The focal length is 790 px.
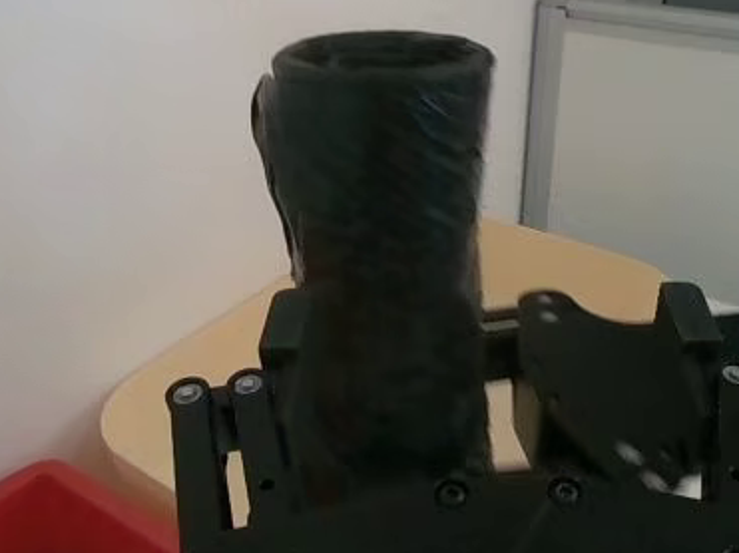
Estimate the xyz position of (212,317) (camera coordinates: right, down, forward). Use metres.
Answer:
(-0.100, 0.026, 0.524)

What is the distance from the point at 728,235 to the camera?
752 mm

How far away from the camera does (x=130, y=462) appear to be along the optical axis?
1.351 feet

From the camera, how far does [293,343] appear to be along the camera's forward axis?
166mm

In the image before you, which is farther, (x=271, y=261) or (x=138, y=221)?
(x=271, y=261)

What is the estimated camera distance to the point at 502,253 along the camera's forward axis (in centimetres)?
67.5

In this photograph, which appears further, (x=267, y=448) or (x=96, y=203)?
(x=96, y=203)

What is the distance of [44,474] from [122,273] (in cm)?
11.0

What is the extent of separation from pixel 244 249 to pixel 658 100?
1.464ft

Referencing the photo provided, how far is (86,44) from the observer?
39.2cm

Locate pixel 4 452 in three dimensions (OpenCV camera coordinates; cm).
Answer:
(-18.7, 9.1, 43.7)

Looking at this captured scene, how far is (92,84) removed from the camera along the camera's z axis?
402 mm

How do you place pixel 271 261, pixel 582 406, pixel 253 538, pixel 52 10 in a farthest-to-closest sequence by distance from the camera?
1. pixel 271 261
2. pixel 52 10
3. pixel 582 406
4. pixel 253 538

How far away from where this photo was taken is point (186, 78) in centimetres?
44.5

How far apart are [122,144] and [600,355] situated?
1.002 ft

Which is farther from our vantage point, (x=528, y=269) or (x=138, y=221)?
(x=528, y=269)

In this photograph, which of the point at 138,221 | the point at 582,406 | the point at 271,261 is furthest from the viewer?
the point at 271,261

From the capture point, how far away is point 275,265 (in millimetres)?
559

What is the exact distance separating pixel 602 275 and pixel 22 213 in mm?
442

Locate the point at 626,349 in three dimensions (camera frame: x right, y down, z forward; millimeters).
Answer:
(71, 20, 211)

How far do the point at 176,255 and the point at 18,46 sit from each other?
15.5 centimetres

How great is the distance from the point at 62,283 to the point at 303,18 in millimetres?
215

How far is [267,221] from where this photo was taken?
53.6 cm
